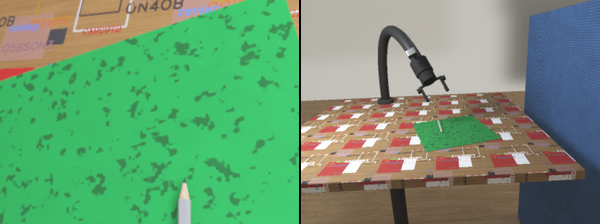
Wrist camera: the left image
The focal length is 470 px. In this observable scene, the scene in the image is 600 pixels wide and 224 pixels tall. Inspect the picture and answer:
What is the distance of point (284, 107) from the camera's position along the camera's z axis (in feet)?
0.950

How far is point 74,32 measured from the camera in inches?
14.94

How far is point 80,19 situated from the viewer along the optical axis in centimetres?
38.3

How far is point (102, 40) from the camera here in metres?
0.365

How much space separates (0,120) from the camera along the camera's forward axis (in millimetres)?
366
